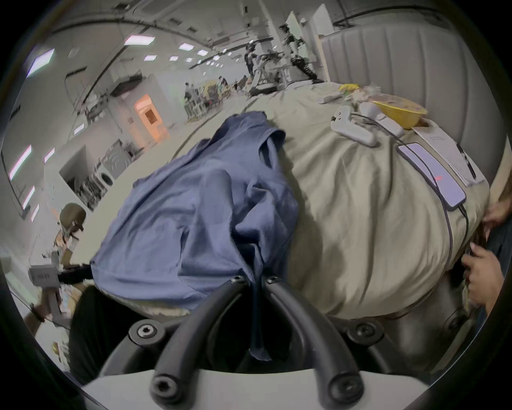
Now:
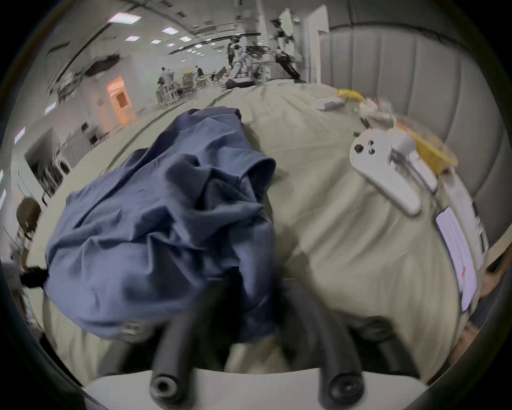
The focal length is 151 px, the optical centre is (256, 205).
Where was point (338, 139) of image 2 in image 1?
[327, 118]
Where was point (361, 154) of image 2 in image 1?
[335, 121]
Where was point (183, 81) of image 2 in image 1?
[208, 94]
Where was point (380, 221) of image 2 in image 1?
[344, 148]
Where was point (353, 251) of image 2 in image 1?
[324, 158]
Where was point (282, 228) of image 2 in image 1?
[290, 154]
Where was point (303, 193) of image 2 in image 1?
[301, 142]
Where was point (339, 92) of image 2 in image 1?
[341, 87]
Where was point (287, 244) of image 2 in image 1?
[292, 158]
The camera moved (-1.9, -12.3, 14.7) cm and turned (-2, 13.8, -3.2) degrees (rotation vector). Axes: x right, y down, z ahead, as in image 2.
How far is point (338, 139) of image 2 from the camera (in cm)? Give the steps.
Match in image 1: (327, 118)
Lens distortion: too large to triangulate
Depth by eye ~ 21.9 cm
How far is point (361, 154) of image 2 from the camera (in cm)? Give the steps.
Match in image 1: (335, 121)
Lens distortion: too large to triangulate
Depth by eye ~ 15.7 cm
